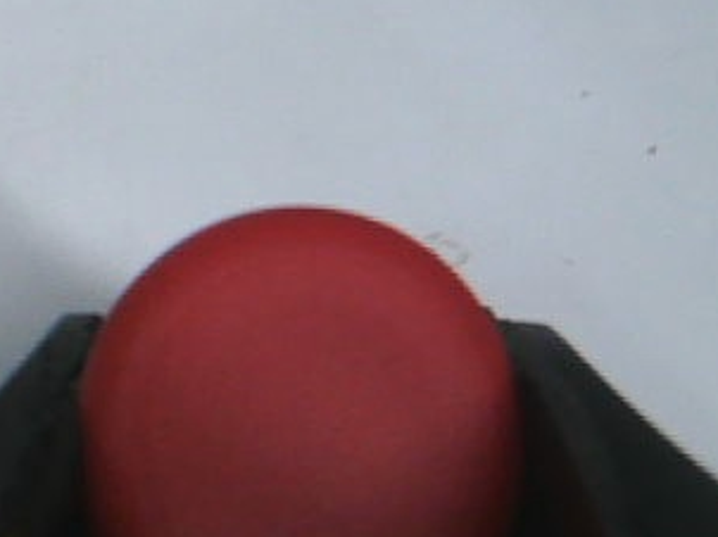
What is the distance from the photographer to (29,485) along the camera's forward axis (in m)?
0.088

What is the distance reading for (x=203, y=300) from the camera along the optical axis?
10.4 centimetres

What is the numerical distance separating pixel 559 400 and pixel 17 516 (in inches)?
1.85

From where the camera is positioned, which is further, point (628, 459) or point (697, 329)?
point (697, 329)

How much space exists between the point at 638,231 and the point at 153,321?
6.31 inches

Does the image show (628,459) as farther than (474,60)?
No

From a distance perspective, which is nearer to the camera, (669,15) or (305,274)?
(305,274)

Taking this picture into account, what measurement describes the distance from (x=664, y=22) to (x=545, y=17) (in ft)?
0.104

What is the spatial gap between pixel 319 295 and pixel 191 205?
3.76 inches

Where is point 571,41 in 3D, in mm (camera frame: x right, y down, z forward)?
(44, -47, 241)

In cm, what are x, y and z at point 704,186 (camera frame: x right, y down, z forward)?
(7.4, -1.8, 25.5)

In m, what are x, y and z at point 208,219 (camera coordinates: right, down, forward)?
(-0.026, -0.008, 0.199)

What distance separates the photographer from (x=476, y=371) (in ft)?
0.352

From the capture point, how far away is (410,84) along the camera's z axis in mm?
222

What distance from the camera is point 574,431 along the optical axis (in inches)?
3.92

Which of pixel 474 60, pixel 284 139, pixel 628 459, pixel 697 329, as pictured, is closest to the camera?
pixel 628 459

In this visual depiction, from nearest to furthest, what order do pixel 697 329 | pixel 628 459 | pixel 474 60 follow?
pixel 628 459 → pixel 474 60 → pixel 697 329

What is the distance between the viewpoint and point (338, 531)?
10.0 centimetres

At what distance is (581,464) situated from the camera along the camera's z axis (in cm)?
9.5

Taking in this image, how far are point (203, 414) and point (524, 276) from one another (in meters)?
0.137

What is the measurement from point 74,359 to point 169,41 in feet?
0.329

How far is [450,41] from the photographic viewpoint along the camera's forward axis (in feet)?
0.745

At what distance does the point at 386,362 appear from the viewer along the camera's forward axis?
10.5 centimetres
